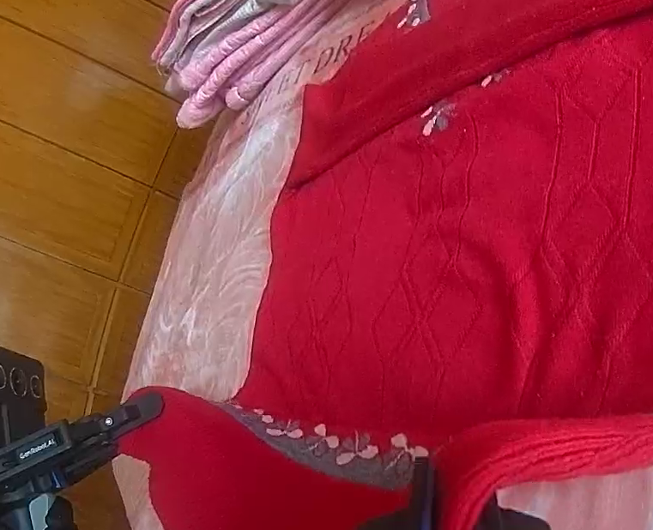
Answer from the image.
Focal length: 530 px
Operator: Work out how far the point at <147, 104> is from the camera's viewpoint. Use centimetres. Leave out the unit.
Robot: 197.5
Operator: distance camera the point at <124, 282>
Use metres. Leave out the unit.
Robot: 1.850
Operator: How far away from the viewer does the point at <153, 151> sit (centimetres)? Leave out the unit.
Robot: 197.4
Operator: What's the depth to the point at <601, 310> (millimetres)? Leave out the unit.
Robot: 203
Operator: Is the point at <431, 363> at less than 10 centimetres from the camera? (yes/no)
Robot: No.
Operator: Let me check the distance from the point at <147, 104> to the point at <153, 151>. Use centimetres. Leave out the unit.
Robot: 20.3
